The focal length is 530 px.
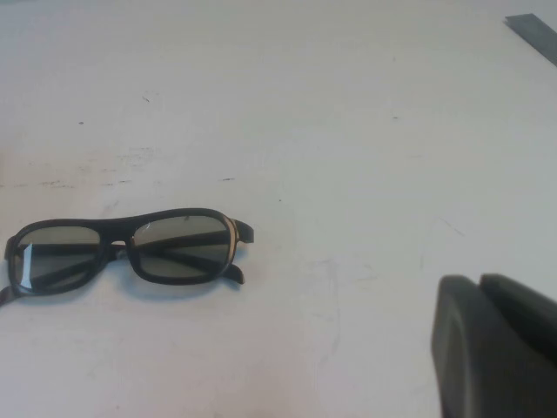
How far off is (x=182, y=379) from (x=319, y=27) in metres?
0.428

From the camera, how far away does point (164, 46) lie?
576 mm

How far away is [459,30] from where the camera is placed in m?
0.530

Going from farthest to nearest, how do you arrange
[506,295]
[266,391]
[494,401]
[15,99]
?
[15,99] > [266,391] > [506,295] > [494,401]

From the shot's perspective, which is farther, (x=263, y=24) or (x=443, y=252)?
(x=263, y=24)

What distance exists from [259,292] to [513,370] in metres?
0.242

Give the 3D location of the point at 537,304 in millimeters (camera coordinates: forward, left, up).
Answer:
(97, -47, -15)

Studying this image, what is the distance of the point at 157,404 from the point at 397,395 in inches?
4.59

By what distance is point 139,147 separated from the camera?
1.429 feet

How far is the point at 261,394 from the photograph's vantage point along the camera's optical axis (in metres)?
0.260

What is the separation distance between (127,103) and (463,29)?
337 mm

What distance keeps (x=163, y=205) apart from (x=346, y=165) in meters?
0.136

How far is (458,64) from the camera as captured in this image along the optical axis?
48.0 cm

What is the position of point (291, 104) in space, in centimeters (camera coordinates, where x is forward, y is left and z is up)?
(46.1, -1.2, 10.2)

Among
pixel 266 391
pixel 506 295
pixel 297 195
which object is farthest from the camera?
pixel 297 195

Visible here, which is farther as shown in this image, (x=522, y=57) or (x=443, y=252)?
(x=522, y=57)

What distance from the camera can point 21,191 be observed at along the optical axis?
409 mm

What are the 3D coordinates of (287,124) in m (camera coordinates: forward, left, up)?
(0.437, -0.009, 0.079)

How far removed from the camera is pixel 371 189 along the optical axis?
0.366 metres

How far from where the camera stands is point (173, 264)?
1.050ft

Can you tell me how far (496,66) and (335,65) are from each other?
143 mm

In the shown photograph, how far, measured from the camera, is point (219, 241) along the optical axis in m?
0.324

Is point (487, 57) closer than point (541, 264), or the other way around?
point (541, 264)
